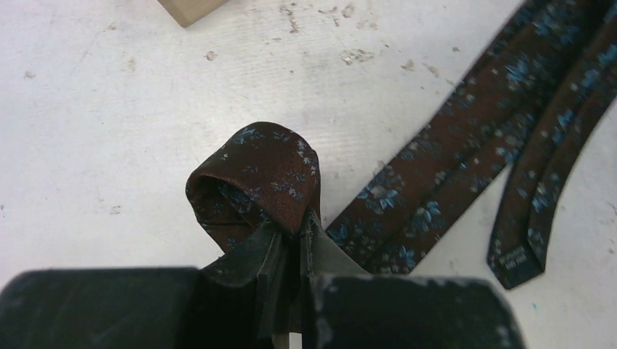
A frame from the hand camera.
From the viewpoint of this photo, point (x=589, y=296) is 20 centimetres away.
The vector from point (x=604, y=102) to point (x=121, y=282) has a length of 26 centimetres.
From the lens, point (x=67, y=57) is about 23 centimetres away.
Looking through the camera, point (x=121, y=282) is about 3 centimetres away.
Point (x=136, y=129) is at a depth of 22 centimetres.
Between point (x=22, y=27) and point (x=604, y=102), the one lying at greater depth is point (x=22, y=27).
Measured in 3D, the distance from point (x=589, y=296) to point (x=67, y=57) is 39 centimetres.
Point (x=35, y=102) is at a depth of 23 centimetres.
